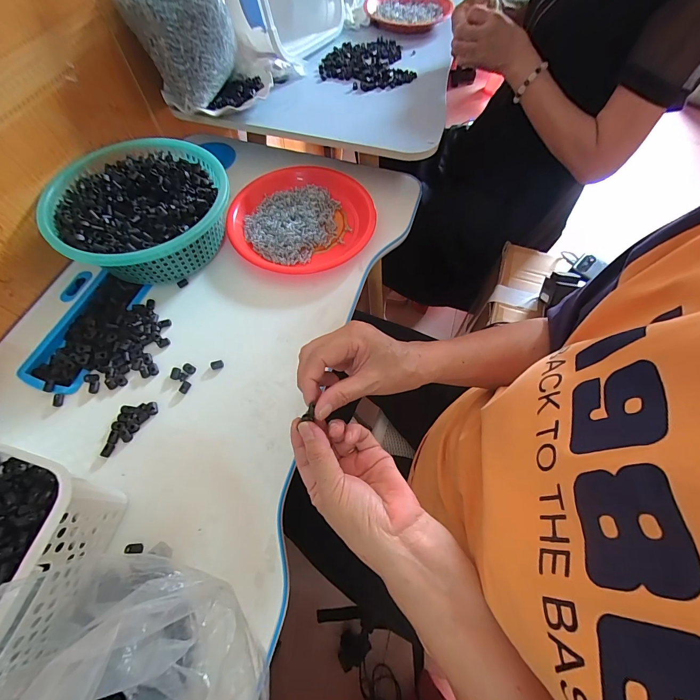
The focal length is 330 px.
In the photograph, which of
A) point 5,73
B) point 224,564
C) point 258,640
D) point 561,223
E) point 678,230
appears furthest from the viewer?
point 561,223

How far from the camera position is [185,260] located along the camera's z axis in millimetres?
468

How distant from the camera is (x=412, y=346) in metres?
0.326

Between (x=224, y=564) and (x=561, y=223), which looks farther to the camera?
(x=561, y=223)

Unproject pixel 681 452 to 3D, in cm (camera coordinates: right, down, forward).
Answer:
(14.9, 4.6, 15.0)

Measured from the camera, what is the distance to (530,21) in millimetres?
600

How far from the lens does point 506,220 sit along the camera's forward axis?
0.790 meters

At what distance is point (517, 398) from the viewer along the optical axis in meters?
0.275

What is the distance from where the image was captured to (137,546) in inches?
13.62

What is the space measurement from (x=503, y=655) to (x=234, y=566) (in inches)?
9.88

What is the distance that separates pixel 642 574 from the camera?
0.151 meters

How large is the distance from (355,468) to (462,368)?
0.144m

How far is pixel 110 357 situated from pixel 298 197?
0.372m

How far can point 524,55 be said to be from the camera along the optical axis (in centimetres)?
59.2

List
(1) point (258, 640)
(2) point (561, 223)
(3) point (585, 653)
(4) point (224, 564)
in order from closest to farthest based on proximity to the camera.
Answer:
(3) point (585, 653), (1) point (258, 640), (4) point (224, 564), (2) point (561, 223)

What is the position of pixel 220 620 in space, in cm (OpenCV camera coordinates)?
(-9.7, 20.2, 24.9)

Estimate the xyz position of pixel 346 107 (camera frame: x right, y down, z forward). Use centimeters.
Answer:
(-0.8, -46.9, 64.4)

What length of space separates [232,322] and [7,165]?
0.353 metres

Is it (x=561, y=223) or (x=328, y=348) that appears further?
(x=561, y=223)

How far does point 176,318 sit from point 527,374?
448mm

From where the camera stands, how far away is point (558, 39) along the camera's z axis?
1.892 ft

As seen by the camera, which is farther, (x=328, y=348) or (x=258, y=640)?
(x=258, y=640)

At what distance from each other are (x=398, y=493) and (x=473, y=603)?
8.6cm
